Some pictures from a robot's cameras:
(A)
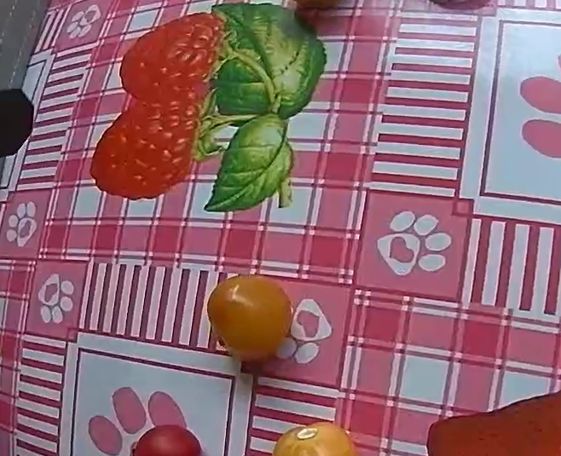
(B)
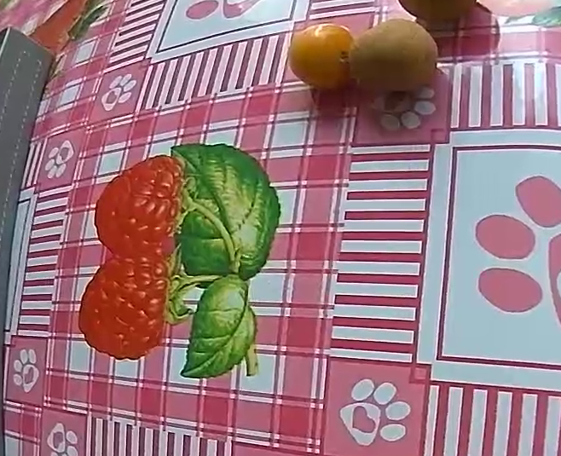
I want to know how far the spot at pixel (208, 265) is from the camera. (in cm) 17.4 centimetres.
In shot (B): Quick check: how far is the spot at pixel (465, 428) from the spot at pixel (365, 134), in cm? 9.4 centimetres.
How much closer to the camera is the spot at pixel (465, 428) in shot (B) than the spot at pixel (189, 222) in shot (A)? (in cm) 4.7 centimetres.
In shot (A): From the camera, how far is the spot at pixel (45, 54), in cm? 22.7 centimetres.
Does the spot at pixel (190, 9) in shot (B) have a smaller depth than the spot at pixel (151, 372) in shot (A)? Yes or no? No.
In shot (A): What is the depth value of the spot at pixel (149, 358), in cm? 16.3 centimetres.
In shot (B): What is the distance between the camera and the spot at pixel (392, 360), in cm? 13.7 centimetres.
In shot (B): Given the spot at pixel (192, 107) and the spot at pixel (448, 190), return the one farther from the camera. The spot at pixel (192, 107).
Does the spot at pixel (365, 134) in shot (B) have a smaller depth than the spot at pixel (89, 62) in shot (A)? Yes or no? Yes.
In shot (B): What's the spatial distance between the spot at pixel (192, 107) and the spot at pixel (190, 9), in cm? 5.9 centimetres.
